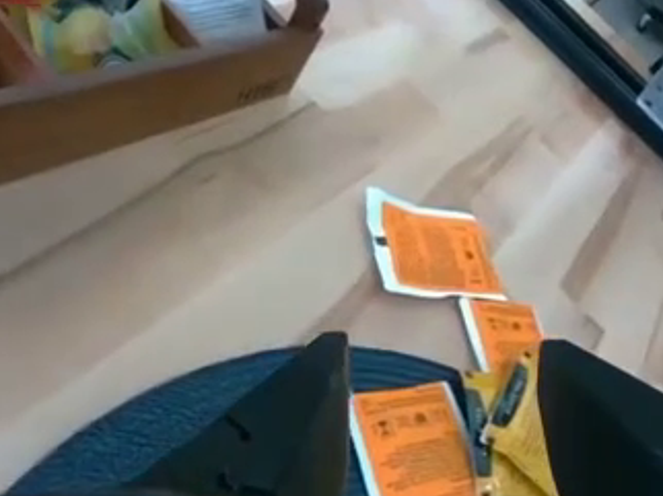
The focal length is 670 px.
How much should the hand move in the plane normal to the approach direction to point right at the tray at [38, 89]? 14.4 centimeters left, 2.7 centimeters up
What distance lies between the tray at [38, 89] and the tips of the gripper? ~21.4 centimeters
